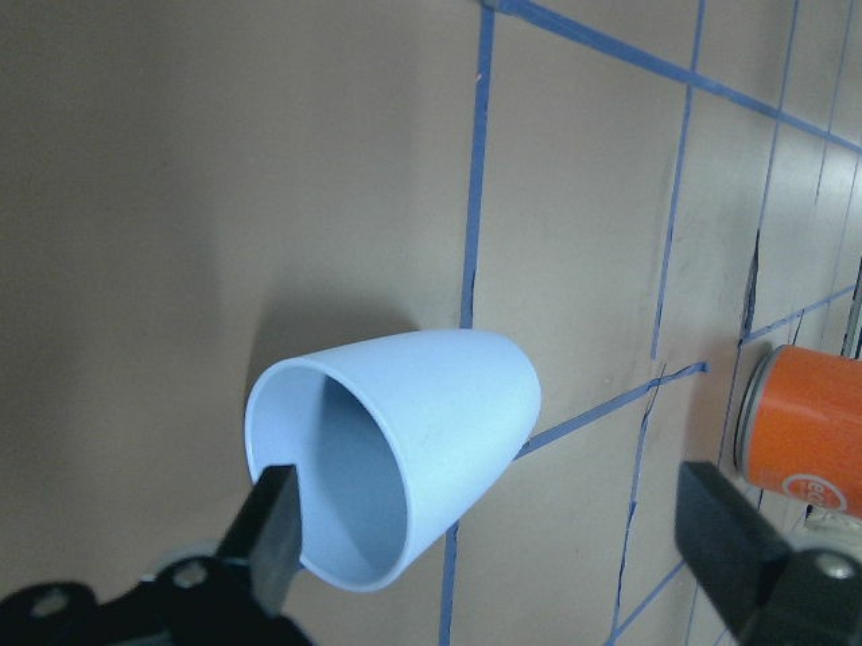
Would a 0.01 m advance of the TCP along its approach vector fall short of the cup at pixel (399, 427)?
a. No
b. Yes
b
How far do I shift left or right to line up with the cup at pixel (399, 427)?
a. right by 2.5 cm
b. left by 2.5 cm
b
